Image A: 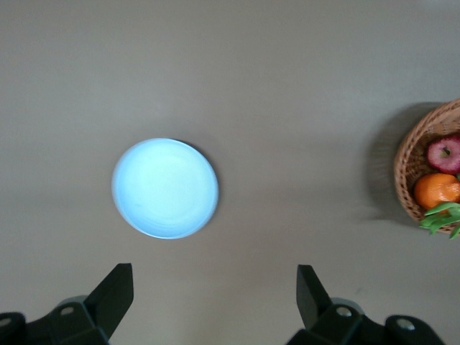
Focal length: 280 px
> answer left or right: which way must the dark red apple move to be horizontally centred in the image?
left
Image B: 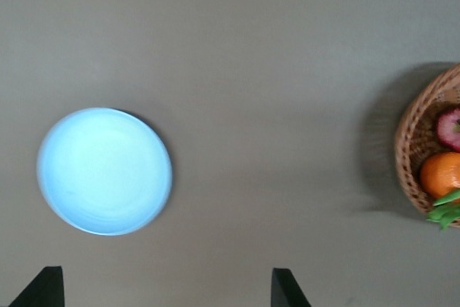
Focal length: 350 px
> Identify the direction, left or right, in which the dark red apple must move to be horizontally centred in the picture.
left
